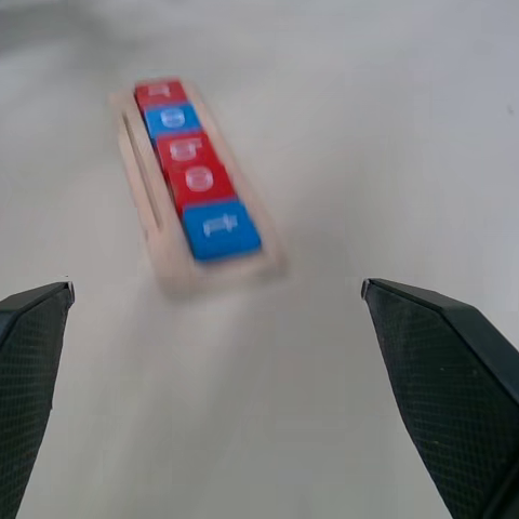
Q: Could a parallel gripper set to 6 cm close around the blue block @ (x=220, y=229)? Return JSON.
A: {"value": true}
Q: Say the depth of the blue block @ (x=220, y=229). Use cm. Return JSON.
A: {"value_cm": 21.8}
